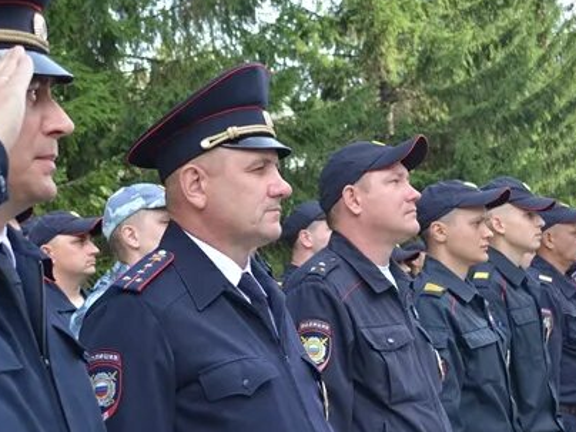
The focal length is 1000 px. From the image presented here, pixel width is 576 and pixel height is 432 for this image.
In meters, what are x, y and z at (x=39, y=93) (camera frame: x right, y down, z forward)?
(-0.44, -0.22, 1.75)

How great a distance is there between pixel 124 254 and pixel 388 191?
1.75 m

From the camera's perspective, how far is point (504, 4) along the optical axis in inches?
841

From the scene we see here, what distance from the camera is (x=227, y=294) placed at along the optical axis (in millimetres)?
2692

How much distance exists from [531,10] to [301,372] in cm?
2383

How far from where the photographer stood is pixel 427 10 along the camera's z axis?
18.1 meters

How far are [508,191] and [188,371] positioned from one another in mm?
2985

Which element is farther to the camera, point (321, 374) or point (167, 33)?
point (167, 33)

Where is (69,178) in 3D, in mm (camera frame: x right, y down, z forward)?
(-2081, -354, 9430)

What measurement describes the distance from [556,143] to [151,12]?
66.4ft

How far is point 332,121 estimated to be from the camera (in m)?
12.6

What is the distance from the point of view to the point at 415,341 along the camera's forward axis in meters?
3.67

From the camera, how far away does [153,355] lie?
2486mm

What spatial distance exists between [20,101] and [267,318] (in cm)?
133

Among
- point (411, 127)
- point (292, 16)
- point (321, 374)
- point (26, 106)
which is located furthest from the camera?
point (411, 127)

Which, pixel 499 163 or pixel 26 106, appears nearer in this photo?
pixel 26 106

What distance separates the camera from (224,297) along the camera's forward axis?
2.69m

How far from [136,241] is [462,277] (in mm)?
1645

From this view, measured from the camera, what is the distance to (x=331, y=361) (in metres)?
3.33

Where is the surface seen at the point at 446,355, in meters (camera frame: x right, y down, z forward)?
(0.67, 0.59, 4.23)

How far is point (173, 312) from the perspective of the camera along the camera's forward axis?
2577 mm

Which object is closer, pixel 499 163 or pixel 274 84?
pixel 274 84

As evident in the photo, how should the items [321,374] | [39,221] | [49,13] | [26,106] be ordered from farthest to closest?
[49,13]
[39,221]
[321,374]
[26,106]
